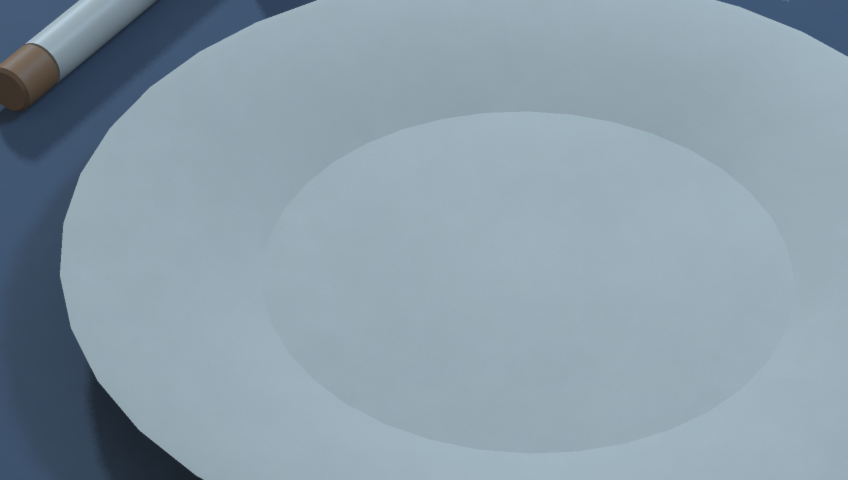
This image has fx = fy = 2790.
Tell me the distance from the viewpoint to the plate seen at (x=478, y=246).
1. 11 in 2. 29 in 3. 48 in 4. 17 in
2
I need the actual distance from the plate seen at (x=478, y=246) to pixel (x=11, y=242), not the on-screen one.
1. 33 in 2. 5 in 3. 17 in 4. 9 in
2
What's the range from the camera to pixel (x=628, y=107)?
1. 15 in 2. 31 in 3. 43 in 4. 22 in
2
I want to know how far pixel (x=629, y=242) is from pixel (x=628, y=107). (in inches) Roughly is fine.
2 in
What distance is there between pixel (x=454, y=140) and pixel (x=766, y=11)?
1. 3 in 2. 5 in
2
How much distance separates the camera from pixel (x=11, y=242)?
1. 45 in 2. 71 in 3. 29 in
3
